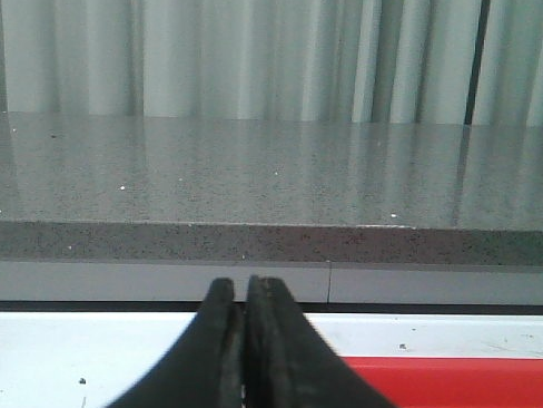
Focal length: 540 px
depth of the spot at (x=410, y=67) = 114.9cm
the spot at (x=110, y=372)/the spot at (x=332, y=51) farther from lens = the spot at (x=332, y=51)
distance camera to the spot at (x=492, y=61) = 115.5cm
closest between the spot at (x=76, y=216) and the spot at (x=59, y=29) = the spot at (x=76, y=216)
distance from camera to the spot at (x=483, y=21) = 114.4cm
